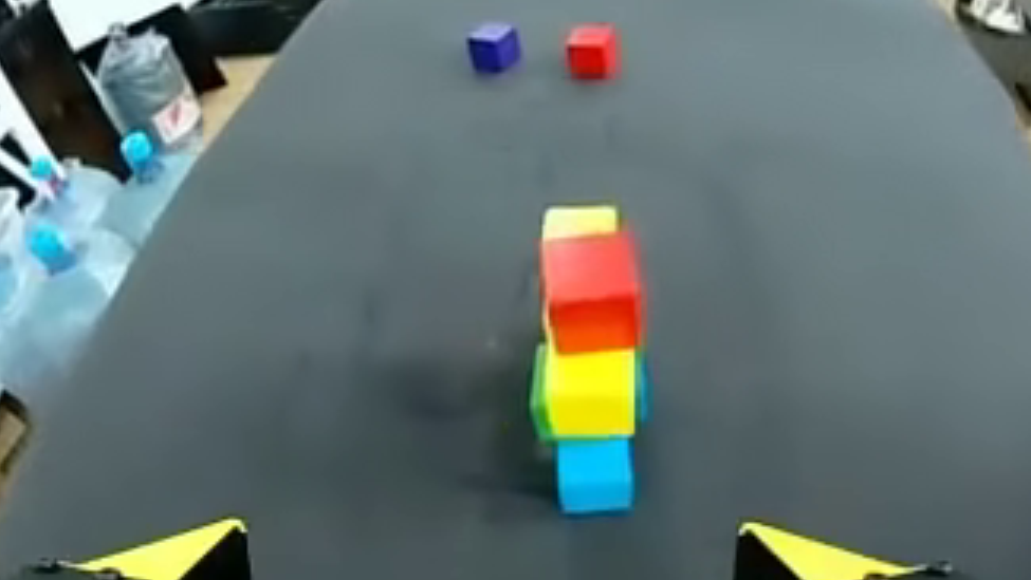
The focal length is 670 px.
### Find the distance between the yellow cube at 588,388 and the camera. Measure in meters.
It's 0.227 m away.

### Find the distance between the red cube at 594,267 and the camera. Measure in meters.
It's 0.219 m away.

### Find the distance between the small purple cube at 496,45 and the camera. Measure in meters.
It's 0.517 m away.

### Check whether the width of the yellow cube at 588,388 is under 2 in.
Yes

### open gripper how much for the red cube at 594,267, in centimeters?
I'd put it at 3.1 cm.

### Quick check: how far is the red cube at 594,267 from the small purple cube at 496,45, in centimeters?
Around 35.5 cm, point to point.

